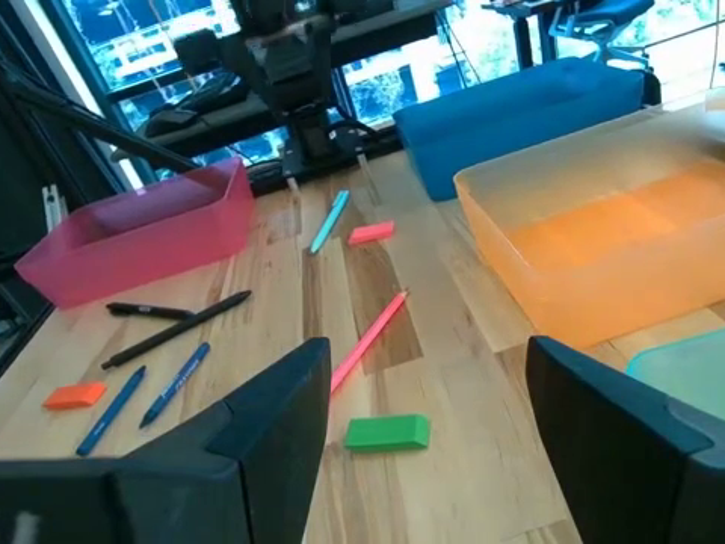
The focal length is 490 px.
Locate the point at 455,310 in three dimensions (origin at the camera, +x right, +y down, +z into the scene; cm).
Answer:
(7.2, 3.0, 37.5)

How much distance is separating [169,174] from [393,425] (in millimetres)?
588

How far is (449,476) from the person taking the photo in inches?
10.13

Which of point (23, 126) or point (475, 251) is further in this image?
point (23, 126)

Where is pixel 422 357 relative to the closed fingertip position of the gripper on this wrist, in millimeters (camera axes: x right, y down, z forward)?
(26, 41, 233)

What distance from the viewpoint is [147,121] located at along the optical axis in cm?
108.2

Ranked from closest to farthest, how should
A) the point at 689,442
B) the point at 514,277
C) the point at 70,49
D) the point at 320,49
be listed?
the point at 689,442 < the point at 514,277 < the point at 320,49 < the point at 70,49

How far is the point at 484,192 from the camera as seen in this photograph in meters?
0.431

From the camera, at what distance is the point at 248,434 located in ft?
0.213

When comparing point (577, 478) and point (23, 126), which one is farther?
point (23, 126)

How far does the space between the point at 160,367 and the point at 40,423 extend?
0.332 feet

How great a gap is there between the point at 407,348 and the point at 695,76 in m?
3.857

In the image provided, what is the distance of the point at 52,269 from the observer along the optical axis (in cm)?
56.5

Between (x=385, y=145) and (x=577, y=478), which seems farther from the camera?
(x=385, y=145)

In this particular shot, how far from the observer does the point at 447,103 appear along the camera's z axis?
0.659 meters

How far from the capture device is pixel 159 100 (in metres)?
3.585

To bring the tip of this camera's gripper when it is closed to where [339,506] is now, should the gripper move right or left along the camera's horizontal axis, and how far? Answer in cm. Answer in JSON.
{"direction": "left", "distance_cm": 2.9}

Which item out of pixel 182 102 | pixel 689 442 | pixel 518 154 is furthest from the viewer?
pixel 182 102

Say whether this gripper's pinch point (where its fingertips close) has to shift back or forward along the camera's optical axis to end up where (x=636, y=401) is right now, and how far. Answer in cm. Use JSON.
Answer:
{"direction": "back", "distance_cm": 3.7}

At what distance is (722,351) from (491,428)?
0.124 m

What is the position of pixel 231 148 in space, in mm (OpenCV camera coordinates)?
(-290, -275, 1110)

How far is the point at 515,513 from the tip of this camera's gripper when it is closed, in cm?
16.6

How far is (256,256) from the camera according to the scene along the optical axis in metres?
0.567

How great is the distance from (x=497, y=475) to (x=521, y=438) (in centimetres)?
2.6

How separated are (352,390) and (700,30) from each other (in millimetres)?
4127

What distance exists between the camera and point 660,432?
6.2cm

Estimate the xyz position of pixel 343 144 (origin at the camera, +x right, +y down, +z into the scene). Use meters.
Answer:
(-0.027, -0.191, 0.737)
